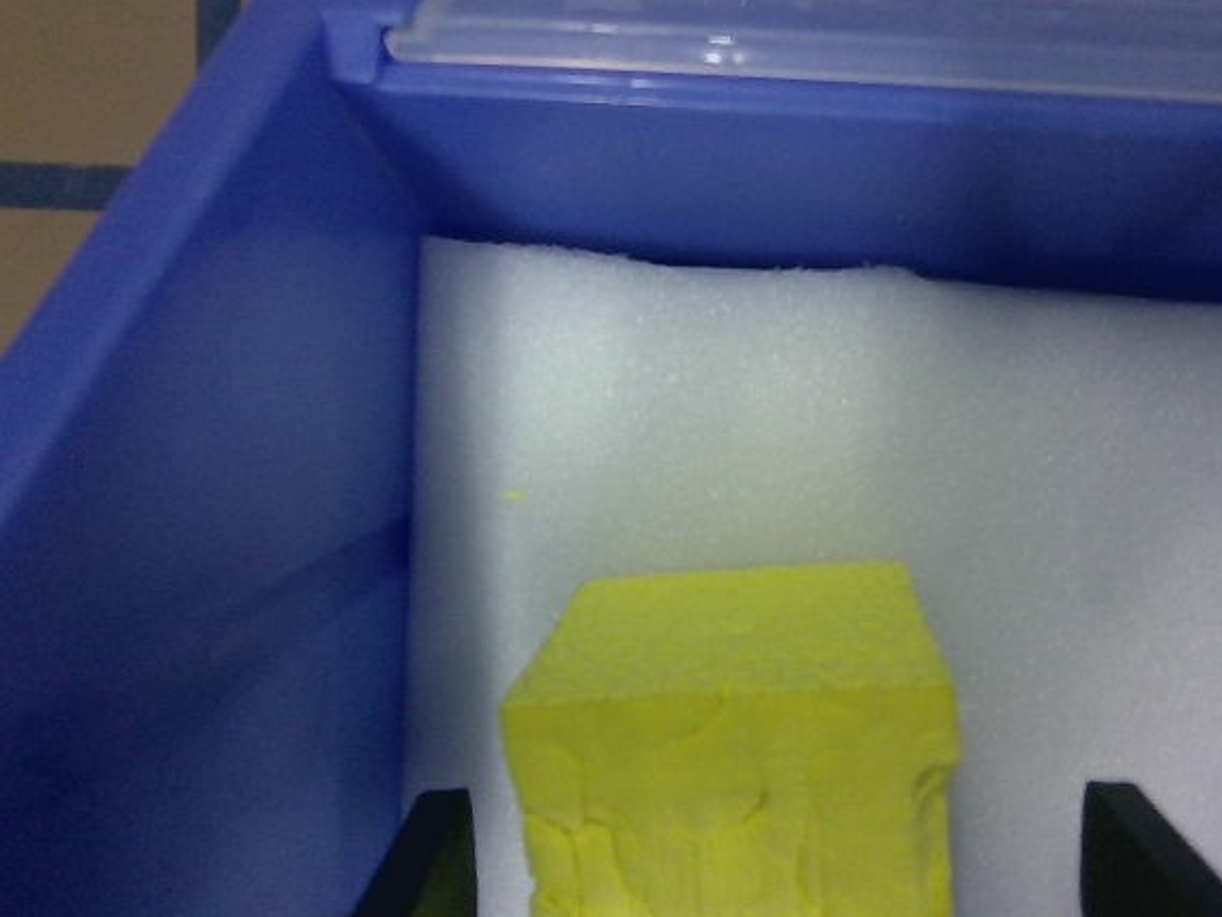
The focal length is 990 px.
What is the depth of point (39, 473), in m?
0.10
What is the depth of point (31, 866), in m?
0.10
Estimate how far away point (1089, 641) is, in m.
0.18
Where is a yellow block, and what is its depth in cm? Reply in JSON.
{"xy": [731, 776], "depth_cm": 13.1}
